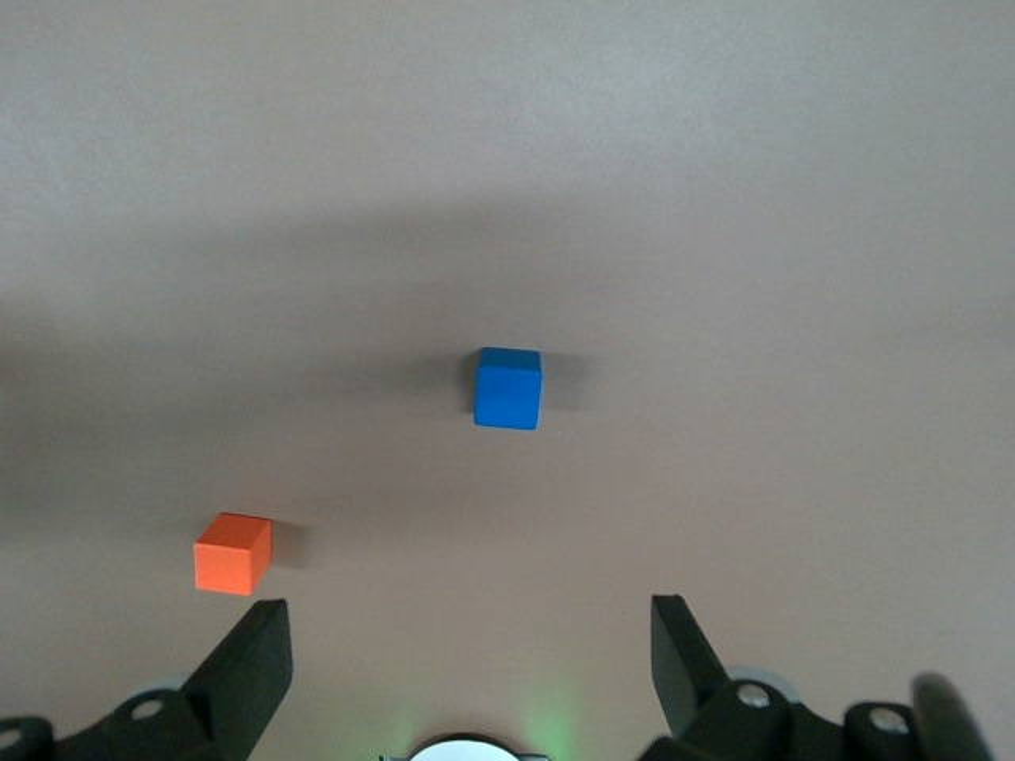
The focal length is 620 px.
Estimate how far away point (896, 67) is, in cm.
42.8
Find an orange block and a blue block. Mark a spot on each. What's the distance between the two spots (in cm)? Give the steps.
Orange block: at (233, 547), depth ≈ 53.0 cm
Blue block: at (509, 373), depth ≈ 46.8 cm
Offset across the image ≈ 28.3 cm
Depth offset = 53.0 - 46.8 = 6.2 cm
Straight-line distance = √(offset across the image² + depth offset²) = √(28.3² + 6.2²) = 29.0 cm
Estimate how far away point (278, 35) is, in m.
0.431
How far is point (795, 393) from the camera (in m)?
0.517
